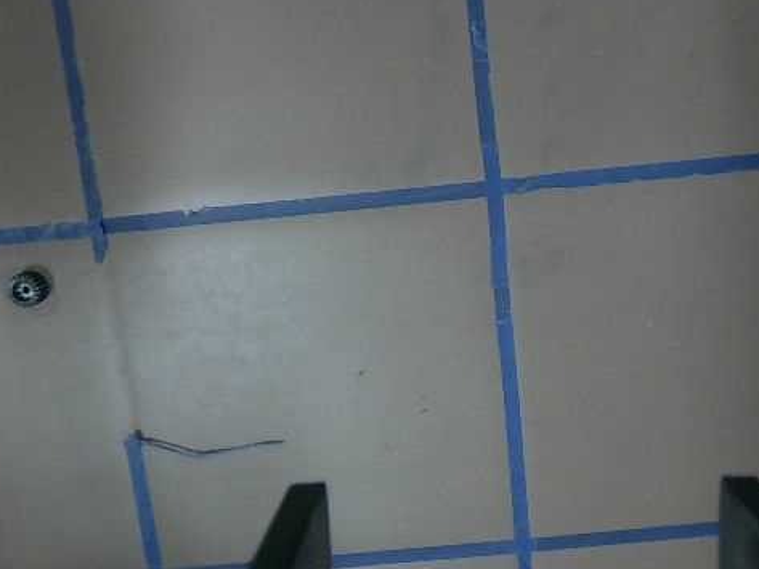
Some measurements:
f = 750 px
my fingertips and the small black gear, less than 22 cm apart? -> no
